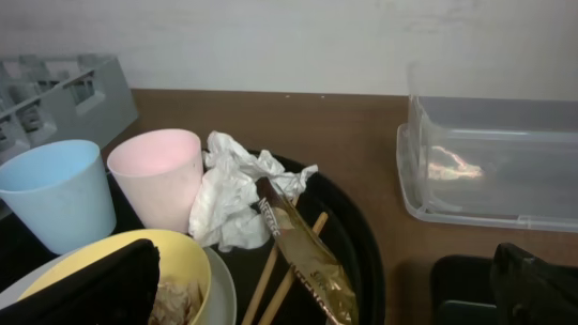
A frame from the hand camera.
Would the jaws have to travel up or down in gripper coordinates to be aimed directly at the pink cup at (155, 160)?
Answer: down
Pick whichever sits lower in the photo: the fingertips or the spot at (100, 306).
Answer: the spot at (100, 306)
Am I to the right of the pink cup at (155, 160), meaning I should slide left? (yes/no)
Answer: yes
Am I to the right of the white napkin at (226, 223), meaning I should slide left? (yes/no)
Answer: yes
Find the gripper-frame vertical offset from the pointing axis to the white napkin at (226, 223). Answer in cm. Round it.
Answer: down 13
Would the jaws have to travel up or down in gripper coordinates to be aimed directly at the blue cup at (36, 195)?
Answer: down
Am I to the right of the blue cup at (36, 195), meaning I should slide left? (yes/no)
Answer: yes
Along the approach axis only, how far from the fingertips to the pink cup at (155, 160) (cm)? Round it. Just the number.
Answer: 22
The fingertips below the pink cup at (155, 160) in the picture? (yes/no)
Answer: yes
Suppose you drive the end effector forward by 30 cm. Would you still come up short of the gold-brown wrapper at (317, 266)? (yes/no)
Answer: no
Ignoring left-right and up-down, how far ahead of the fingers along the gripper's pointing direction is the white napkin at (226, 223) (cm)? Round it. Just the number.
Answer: 18
